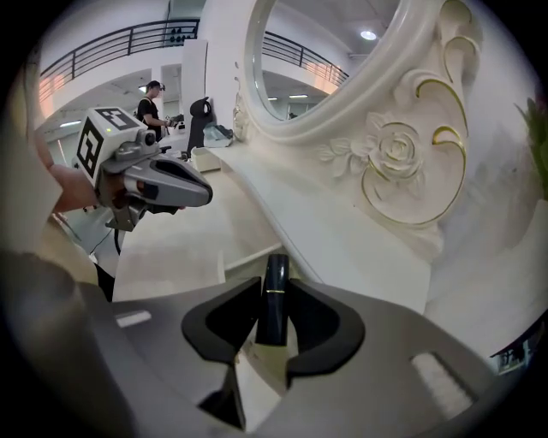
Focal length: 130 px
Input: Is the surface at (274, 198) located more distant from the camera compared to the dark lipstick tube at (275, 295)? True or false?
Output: True.
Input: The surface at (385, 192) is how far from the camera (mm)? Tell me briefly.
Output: The depth is 134 mm.
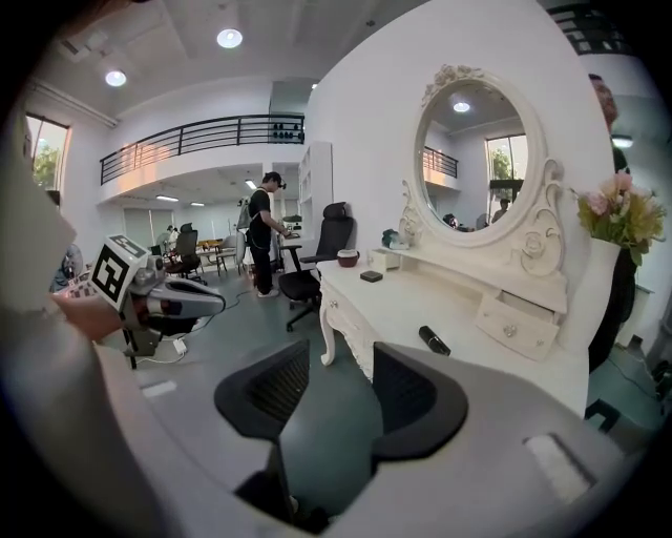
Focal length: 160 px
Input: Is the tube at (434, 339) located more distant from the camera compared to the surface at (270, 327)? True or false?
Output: False.
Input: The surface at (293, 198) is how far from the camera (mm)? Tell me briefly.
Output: The depth is 4166 mm.
